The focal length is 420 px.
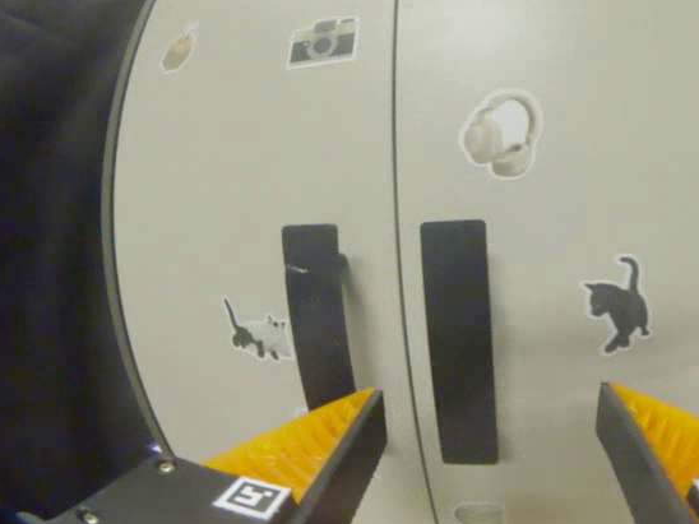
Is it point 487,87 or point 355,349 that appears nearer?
point 487,87

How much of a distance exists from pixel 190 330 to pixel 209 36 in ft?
0.873

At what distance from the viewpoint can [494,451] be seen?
7.80 inches

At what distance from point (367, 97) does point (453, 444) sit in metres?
0.238

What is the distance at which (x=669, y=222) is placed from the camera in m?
0.169

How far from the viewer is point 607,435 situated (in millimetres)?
120

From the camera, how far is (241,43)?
0.271m

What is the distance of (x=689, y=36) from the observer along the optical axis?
0.143 metres

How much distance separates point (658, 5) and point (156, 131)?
1.285 feet

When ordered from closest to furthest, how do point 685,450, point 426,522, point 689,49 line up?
point 685,450 < point 689,49 < point 426,522

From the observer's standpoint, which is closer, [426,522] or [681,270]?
[681,270]

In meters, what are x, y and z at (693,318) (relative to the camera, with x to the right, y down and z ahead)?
(0.188, 0.043, 0.168)

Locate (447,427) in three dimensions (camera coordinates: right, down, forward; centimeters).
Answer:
(4.7, 10.6, 20.9)

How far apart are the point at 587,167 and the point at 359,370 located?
0.195 m

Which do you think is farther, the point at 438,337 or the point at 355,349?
the point at 355,349

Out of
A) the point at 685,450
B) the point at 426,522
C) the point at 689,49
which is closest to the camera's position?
the point at 685,450

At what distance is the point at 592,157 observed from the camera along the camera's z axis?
183mm

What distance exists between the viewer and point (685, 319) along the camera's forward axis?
0.171 m

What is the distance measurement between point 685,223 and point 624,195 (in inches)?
1.64

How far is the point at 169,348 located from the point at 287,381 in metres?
0.127

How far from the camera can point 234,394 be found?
1.002 ft

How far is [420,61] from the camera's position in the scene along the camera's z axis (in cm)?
21.7

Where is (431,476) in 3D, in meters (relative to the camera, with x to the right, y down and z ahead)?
(0.044, 0.175, 0.253)
